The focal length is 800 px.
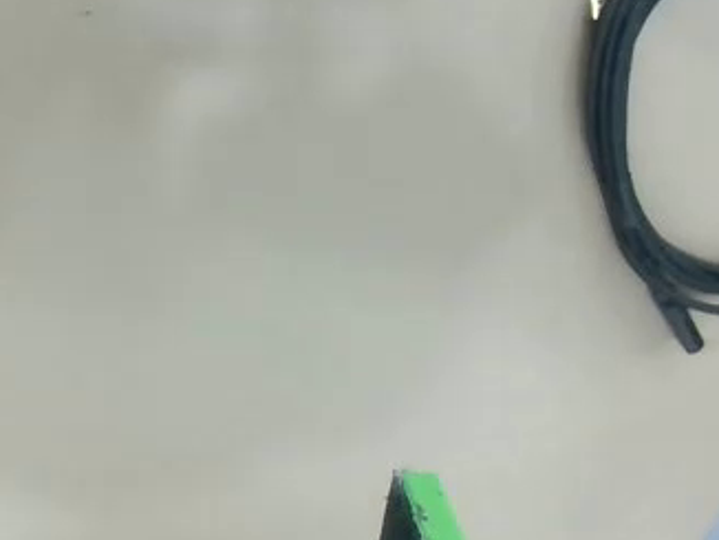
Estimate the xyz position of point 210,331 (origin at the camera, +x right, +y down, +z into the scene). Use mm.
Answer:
(-56, 23, 298)

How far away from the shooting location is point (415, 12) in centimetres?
27.8

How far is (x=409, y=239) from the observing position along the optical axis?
304 millimetres

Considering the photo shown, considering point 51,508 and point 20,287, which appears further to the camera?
point 51,508

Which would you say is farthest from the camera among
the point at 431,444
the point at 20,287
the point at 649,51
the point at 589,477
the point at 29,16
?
the point at 589,477

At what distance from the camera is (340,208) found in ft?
0.966

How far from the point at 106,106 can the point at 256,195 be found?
0.204 ft

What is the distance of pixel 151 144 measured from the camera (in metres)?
0.272

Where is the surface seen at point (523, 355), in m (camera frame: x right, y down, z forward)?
(0.069, 0.036, 0.331)

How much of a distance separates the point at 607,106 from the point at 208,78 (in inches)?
5.79

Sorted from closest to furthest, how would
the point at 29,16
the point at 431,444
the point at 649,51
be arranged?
the point at 29,16
the point at 649,51
the point at 431,444

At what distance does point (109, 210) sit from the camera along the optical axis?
0.276 meters

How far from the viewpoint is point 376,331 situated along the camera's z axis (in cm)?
31.3

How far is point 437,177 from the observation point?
11.78 inches

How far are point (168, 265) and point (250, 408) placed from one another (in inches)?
2.65

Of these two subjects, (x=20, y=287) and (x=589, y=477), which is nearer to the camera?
(x=20, y=287)

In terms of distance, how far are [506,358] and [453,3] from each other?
0.470 feet

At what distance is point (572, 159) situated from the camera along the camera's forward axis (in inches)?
12.16

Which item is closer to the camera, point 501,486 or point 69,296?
point 69,296

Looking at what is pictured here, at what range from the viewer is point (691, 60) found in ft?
1.010

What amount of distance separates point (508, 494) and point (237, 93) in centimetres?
21.2

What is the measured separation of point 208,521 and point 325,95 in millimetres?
181

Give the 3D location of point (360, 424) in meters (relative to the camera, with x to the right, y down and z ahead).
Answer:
(0.001, 0.063, 0.324)
